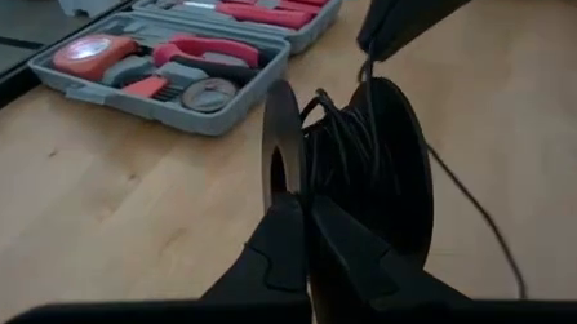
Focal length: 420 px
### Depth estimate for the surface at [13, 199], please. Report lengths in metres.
0.259 m, roughly.

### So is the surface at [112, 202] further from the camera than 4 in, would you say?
yes

